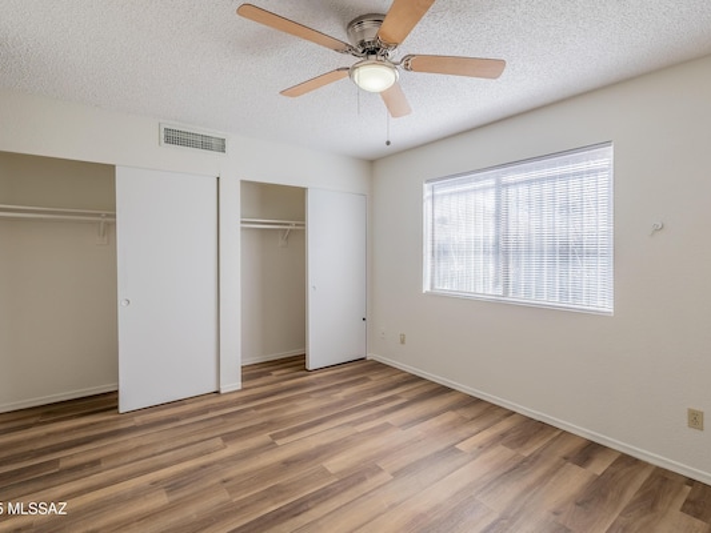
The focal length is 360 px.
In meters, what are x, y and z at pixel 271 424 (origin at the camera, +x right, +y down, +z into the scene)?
(-0.65, 1.25, 2.95)

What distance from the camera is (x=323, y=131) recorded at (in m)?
3.52

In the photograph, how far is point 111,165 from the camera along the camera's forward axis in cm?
343

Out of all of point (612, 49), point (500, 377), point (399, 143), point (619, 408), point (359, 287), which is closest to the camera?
point (612, 49)

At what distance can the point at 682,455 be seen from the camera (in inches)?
82.1

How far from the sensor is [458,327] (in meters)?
3.55

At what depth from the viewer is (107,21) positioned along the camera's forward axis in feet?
6.46

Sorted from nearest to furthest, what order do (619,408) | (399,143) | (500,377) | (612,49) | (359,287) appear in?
(612,49)
(619,408)
(500,377)
(399,143)
(359,287)

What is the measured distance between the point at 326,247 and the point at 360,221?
586 mm

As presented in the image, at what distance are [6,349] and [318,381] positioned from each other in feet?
8.76

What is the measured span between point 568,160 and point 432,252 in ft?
5.31

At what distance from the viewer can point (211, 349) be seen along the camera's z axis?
143 inches

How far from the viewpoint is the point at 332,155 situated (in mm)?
4324

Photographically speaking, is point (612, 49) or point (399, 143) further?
point (399, 143)

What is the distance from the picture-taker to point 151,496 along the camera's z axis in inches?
83.1

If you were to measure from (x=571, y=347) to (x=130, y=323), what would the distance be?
3597mm

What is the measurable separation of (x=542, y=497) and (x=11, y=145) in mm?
4206

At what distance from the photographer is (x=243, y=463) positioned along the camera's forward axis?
2.41m

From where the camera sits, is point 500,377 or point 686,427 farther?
point 500,377

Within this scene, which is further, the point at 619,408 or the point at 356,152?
the point at 356,152

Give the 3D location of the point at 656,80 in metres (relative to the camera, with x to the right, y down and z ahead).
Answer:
(1.94, -1.20, 2.19)

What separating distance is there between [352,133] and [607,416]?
3173 millimetres

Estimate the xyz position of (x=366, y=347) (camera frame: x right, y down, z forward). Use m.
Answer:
(0.16, 1.04, 4.68)
